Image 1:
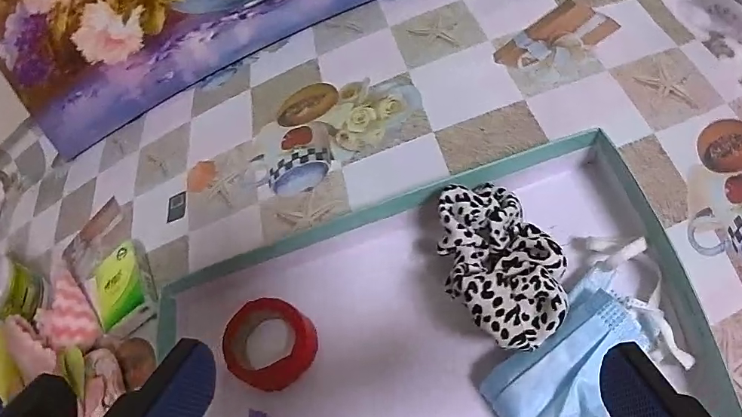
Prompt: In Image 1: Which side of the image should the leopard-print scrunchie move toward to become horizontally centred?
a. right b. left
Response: b

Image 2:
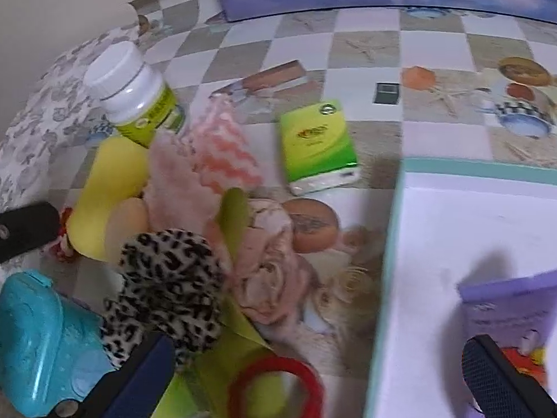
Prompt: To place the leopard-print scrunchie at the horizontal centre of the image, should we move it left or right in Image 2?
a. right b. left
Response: a

